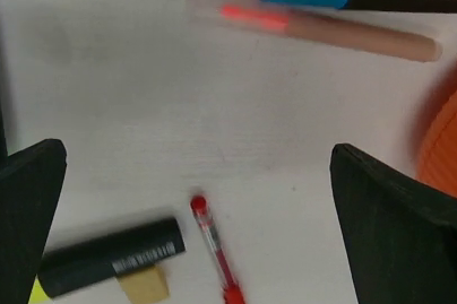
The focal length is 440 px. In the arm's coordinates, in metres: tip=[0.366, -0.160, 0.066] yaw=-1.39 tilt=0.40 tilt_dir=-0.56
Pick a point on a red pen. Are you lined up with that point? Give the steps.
Red pen: at (234, 301)
Going straight down, the gripper lands at: (170, 85)
Offset right in the image ≈ 0.032 m
Offset up in the image ≈ -0.168 m
Image right, in the arm's axes = (cos(yaw), sin(yaw)) = (cos(-1.39), sin(-1.39)) = (0.180, -0.984)
Image up, in the arm's axes = (-sin(yaw), cos(yaw)) = (0.984, 0.180)
Move = offset right × image right + offset up × image up = 0.032 × (0.180, -0.984) + (-0.168) × (0.984, 0.180) = (-0.160, -0.062) m
Goal = tip + move = (0.366, -0.160) + (-0.160, -0.062) = (0.206, -0.222) m
Distance to move = √((-0.160)² + (-0.062)²) = 0.172 m
Lined up (within 0.02 m)? 0.172 ≥ 0.02, so no
